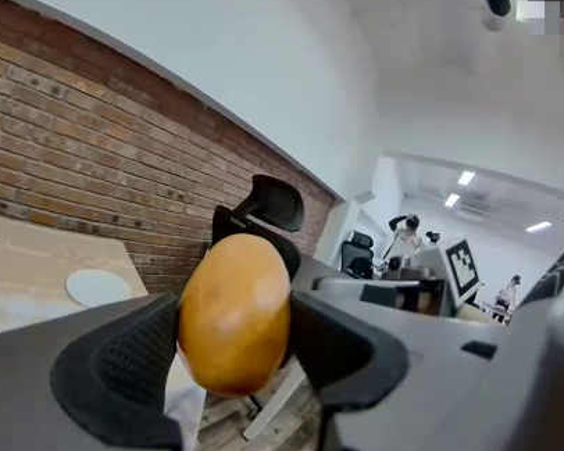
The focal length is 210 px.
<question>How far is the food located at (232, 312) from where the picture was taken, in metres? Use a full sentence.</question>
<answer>The food located at (232, 312) has a depth from the camera of 0.086 m.</answer>
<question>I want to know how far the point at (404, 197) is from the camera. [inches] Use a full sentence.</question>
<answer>The point at (404, 197) is at a depth of 263.6 in.</answer>
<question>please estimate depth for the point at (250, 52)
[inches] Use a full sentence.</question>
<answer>The range from the camera to the point at (250, 52) is 33.1 in.</answer>
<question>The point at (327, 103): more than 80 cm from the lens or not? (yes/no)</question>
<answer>Yes.</answer>
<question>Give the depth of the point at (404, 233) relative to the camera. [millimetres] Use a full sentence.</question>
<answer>The camera sees the point at (404, 233) at a depth of 3515 mm.</answer>
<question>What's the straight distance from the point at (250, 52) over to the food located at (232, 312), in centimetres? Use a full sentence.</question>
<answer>The straight-line distance between the point at (250, 52) and the food located at (232, 312) is 119.3 cm.</answer>
